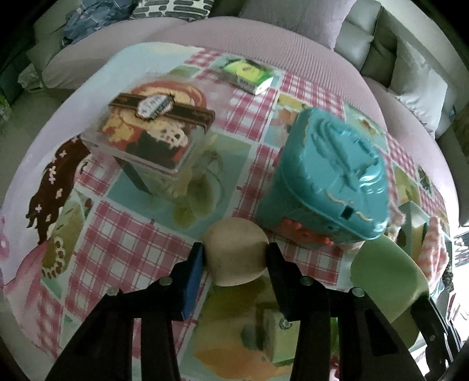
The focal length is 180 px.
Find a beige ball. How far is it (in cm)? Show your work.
Pixel: (235, 243)
Endpoints: (232, 217), (242, 283)
Apparent size = sqrt((242 - 232)^2 + (283 - 217)^2) = 67 px
True size ≈ 4.7 cm
Distance from the camera = focal length * true size / apparent size = 180 * 4.7 / 67 = 12.6 cm
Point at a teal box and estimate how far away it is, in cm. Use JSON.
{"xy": [329, 181], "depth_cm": 8.0}
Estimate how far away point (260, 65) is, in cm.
26.2
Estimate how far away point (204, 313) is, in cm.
12.4
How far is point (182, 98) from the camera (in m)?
0.120
